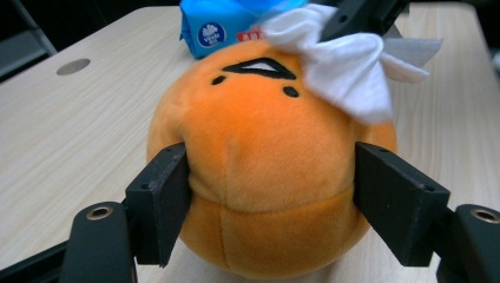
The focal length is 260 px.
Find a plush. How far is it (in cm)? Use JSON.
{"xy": [275, 222], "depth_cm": 7.6}
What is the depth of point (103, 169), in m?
0.221
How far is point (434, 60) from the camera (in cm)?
26.4
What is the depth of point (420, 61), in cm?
11.3
